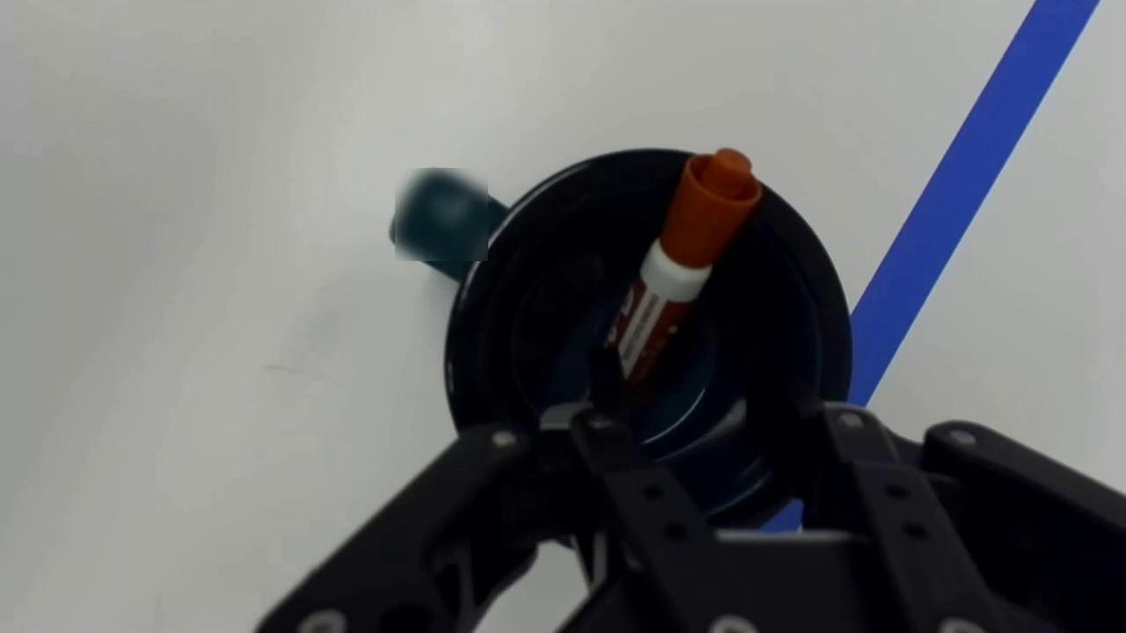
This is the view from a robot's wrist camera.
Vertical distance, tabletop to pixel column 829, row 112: 0.0 cm
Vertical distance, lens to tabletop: 25.0 cm
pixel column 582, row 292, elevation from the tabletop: 5.6 cm
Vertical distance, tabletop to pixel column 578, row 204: 8.6 cm
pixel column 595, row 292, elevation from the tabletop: 5.4 cm
